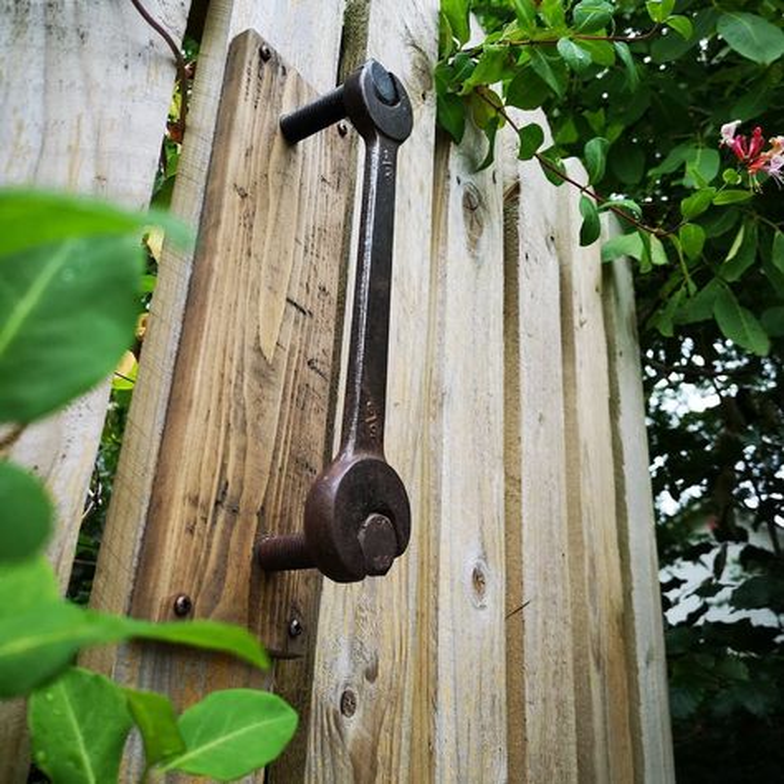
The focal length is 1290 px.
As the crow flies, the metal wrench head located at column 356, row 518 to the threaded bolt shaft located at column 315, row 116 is 25 cm.
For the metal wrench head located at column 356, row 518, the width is 5 cm.
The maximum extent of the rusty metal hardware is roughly 27 cm.
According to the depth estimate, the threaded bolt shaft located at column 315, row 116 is 75 cm from the camera.
